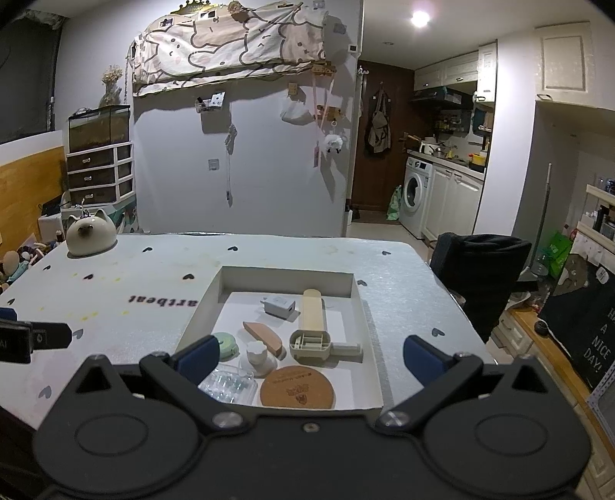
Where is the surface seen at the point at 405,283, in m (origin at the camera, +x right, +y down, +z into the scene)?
(0.212, 0.038, 0.643)

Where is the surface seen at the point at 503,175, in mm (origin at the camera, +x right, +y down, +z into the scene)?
(1222, -586, 1486)

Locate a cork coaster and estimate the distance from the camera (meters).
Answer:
(298, 387), 0.360 meters

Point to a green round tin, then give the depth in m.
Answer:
(227, 344), 0.414 m

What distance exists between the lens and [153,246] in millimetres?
732

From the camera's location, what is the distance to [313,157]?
1294 mm

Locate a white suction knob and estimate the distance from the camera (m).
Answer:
(260, 356), 0.379 m

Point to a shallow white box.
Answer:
[369,331]

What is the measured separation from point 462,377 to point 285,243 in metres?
0.748

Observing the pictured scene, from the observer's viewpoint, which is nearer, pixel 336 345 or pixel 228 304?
pixel 336 345

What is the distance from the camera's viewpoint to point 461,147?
266.6 centimetres

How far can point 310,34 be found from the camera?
3.148 ft

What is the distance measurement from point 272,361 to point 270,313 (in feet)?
0.412

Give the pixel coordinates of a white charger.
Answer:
(280, 306)

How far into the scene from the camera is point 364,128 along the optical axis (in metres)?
3.072

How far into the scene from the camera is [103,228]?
671 mm

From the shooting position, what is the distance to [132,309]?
48.2 centimetres

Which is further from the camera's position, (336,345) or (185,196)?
(185,196)

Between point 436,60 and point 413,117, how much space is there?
2.954 feet

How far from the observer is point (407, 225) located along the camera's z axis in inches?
124.65

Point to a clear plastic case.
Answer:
(231, 387)

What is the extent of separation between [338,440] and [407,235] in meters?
3.157

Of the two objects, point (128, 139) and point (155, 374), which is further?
point (128, 139)
